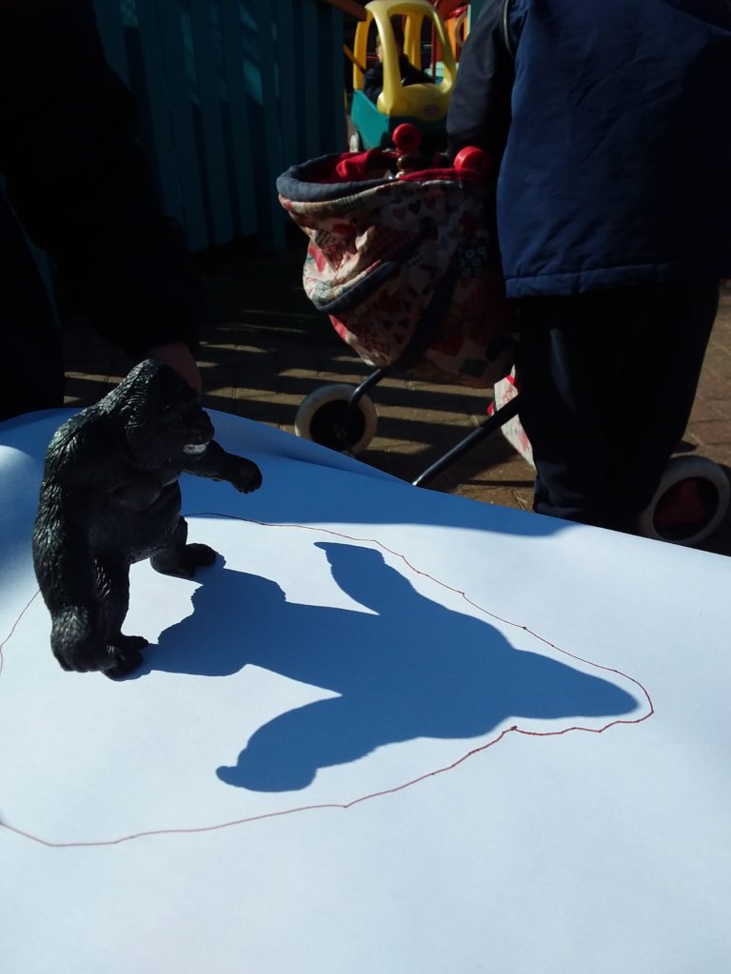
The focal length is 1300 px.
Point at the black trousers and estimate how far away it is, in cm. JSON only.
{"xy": [609, 392], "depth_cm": 137.3}
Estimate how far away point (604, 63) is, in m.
1.197
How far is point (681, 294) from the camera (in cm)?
130.4
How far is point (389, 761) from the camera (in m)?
0.845
